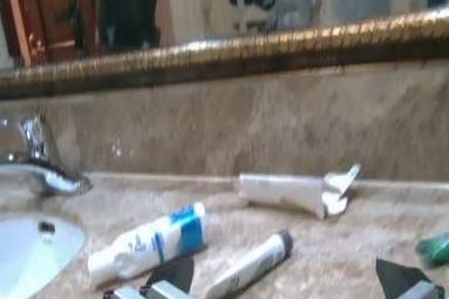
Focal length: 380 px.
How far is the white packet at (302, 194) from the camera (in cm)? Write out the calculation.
Physical span ≈ 15.1 cm
Edges: (243, 199), (348, 191)
Span in the image = √((348 - 243)² + (199 - 191)²) = 105 px
Depth = focal length × physical span / span in the image = 380 × 15.1 / 105 = 54.6 cm
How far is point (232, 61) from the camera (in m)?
0.603
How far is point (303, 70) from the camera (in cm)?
57.1
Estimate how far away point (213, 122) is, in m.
0.648
